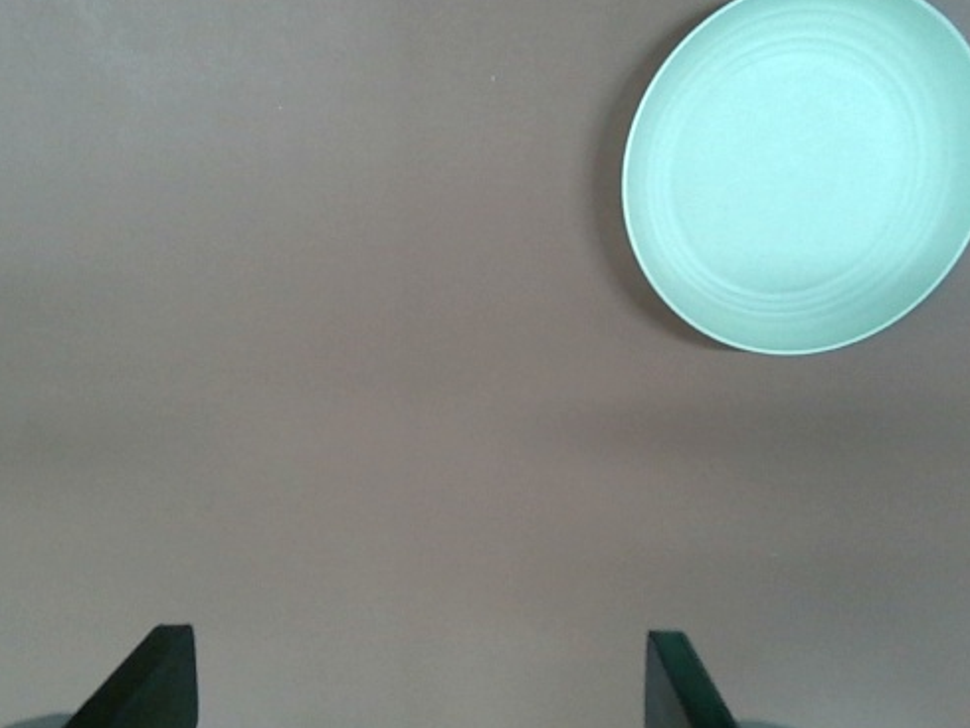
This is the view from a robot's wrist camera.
Input: sideways and vertical correction to aim the gripper at the green plate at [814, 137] (centimeters)?
Output: right by 22.2 centimeters, up by 16.6 centimeters
Input: Along the approach axis only, how far from the fingertips to the green plate (centimeters)?
Output: 32.7 centimeters
